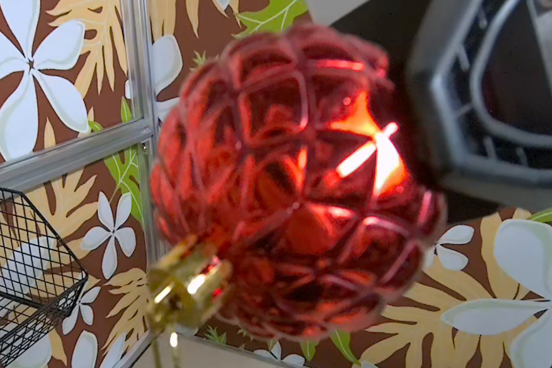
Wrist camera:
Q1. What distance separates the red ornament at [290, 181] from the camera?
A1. About 0.061 metres

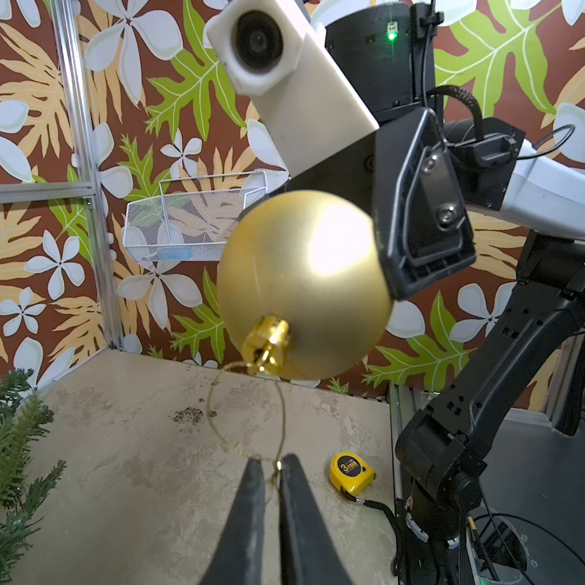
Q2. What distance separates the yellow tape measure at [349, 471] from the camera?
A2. About 0.484 metres

